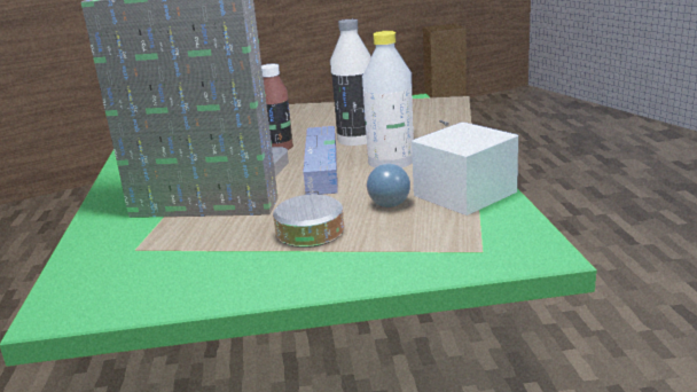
> Distance of the ball at (x=388, y=185) from camera < 200 centimeters? Yes or no?
Yes.
> Distance of the box at (x=185, y=100) from camera < 180 centimeters? Yes or no?
Yes.
> Distance of the spot at (x=343, y=118) from camera < 66 centimeters? Yes or no?
No.
> Distance of the bottle at (x=277, y=108) from camera < 200 centimeters? Yes or no?
Yes.
> Distance of the spot at (x=543, y=312) from camera < 100 centimeters? Yes or no?
No.
> Distance of the spot at (x=42, y=252) from camera < 630 centimeters? Yes or no?
Yes.
> From where this photo was taken, how far away is the spot at (x=511, y=315), in cm?
199.3
> What's the z-distance of the spot at (x=133, y=139) from the camera, in cm?
86.3
